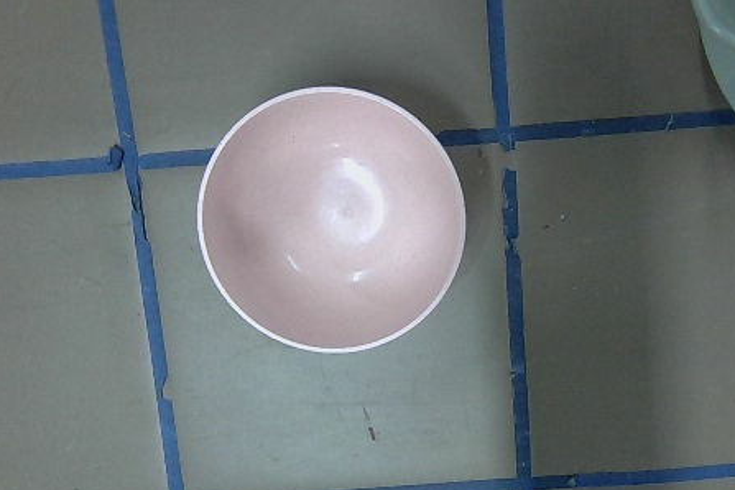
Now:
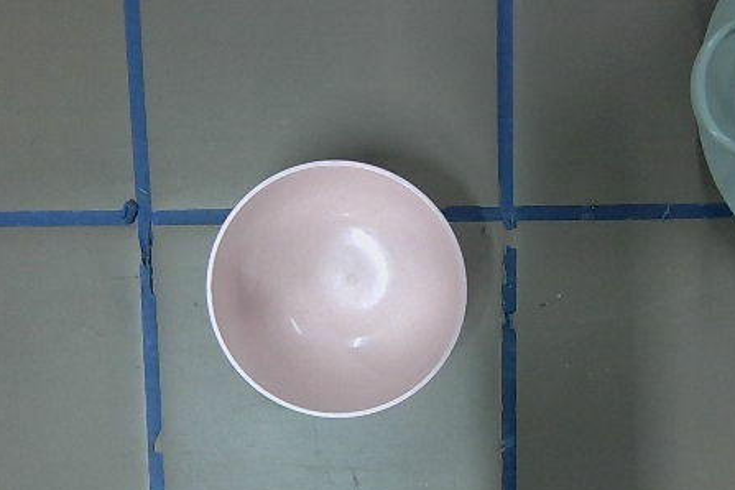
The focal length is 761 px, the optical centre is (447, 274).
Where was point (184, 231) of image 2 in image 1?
[173, 173]
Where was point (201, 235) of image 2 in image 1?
[190, 177]
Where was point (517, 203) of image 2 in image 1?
[514, 123]
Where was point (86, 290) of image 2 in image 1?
[78, 240]
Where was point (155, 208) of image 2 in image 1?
[141, 151]
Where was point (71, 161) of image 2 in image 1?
[50, 108]
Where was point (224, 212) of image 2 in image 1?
[210, 151]
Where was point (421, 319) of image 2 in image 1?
[421, 249]
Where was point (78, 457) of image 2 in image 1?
[87, 409]
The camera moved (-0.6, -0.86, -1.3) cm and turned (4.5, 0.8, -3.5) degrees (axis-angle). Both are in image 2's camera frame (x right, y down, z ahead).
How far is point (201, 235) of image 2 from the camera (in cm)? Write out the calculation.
In image 1: (190, 177)
Lens distortion: small
With the camera's turn undone = (190, 177) rotated by (-4.5, -0.8, 3.5) degrees = (185, 221)
Disparity in x = 185 − 201 = -16 px
Pixels from centre = 185 − 447 = -262 px
Depth = (focal length × move right − pixels from centre × move ahead) / disparity = (761 × (-0.6) − (-262) × (-1.3)) / (-16) = (-456.6 − 340.6) / (-16) = -797.2 / (-16) = 49.8 cm
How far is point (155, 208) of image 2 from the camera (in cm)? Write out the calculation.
In image 1: (141, 151)
Lens distortion: small
With the camera's turn undone = (141, 151) rotated by (-4.5, -0.8, 3.5) degrees = (138, 193)
Disparity in x = 138 − 155 = -17 px
Pixels from centre = 138 − 447 = -309 px
Depth = (focal length × move right − pixels from centre × move ahead) / disparity = (761 × (-0.6) − (-309) × (-1.3)) / (-17) = (-456.6 − 401.7) / (-17) = -858.3 / (-17) = 50.5 cm
